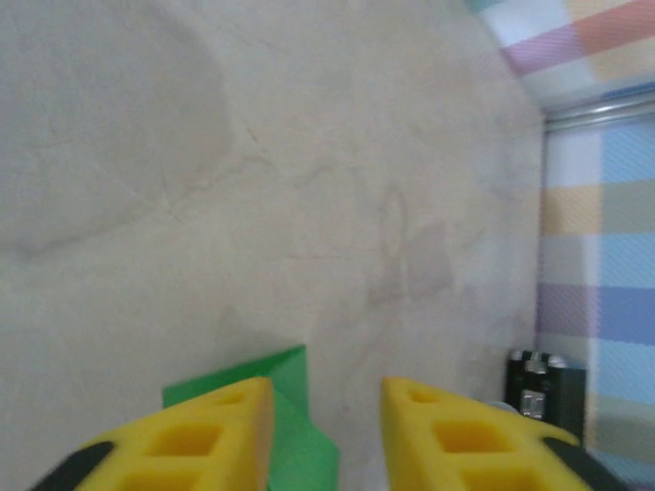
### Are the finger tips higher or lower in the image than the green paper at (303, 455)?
Higher.

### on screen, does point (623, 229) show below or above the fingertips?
Above.

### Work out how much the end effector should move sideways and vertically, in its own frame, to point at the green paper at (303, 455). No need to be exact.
Left: 1 cm, then down: 12 cm.

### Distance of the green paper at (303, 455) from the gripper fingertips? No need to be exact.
14 cm.

